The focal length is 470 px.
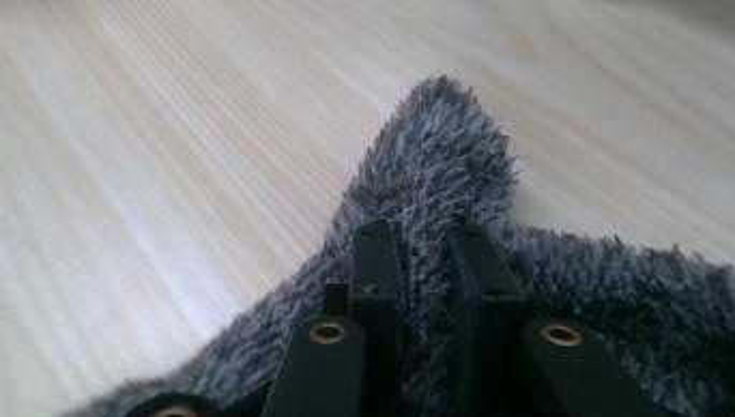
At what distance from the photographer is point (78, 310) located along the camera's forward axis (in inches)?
4.77

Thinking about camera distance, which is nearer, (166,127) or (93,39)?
(166,127)

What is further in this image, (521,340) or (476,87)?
(476,87)

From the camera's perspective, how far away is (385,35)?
16.3 centimetres

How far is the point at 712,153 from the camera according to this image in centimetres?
13.2

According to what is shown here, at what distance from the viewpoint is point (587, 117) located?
0.141 meters

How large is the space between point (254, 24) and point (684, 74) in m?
0.144

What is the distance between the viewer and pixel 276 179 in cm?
13.7

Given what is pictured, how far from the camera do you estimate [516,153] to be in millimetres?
136

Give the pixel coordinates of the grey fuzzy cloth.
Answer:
(441, 168)

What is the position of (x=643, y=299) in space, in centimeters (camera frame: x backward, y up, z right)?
(-9.0, -1.8, 5.4)

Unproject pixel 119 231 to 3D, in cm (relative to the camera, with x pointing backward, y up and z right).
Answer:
(-13.2, -0.6, -7.1)

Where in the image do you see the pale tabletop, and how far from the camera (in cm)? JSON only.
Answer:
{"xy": [130, 127], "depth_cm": 15.0}

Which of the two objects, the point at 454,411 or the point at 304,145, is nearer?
the point at 454,411

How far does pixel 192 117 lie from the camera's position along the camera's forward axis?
151 mm

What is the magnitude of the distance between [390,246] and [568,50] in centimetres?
10.9

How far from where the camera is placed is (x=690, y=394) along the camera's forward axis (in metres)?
0.082

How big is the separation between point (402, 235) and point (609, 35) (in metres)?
0.116

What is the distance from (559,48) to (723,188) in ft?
0.213
